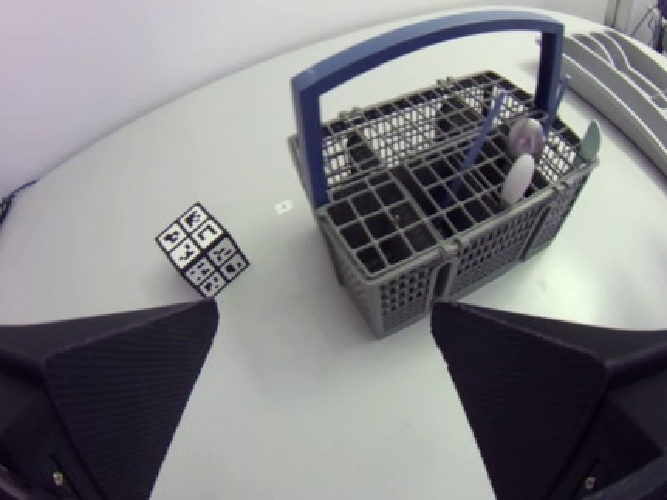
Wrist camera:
<question>Please tell me the depth of the basket seen at x=446, y=222 as seen from the camera. Answer in a sentence.</question>
<answer>In camera coordinates, the basket seen at x=446, y=222 has a depth of 0.209 m.</answer>
<question>Please give distance of the basket seen at x=446, y=222 from the small marker cube seen at x=205, y=246. Answer in a sentence.</question>
<answer>The estimated distance from the small marker cube seen at x=205, y=246 to the basket seen at x=446, y=222 is 0.208 m.</answer>
<question>Please report the distance between the lens and the small marker cube seen at x=205, y=246. Answer in a sentence.</question>
<answer>Measured from the camera, the small marker cube seen at x=205, y=246 is 0.302 m away.</answer>
<question>How much distance lies between the point at x=339, y=437 and the point at x=33, y=109, point to point? Answer in a sentence.</question>
<answer>The 3D distance between the point at x=339, y=437 and the point at x=33, y=109 comes to 0.736 m.</answer>
<question>Can you see whether the point at x=590, y=167 or the point at x=33, y=109 is farther from the camera? Answer in a sentence.</question>
<answer>Between the point at x=33, y=109 and the point at x=590, y=167, the one that lies farther from the camera is the point at x=33, y=109.</answer>
<question>Judging by depth only, is the point at x=296, y=282 nearer to the viewer than the point at x=339, y=437? (Y/N)</question>
<answer>N</answer>
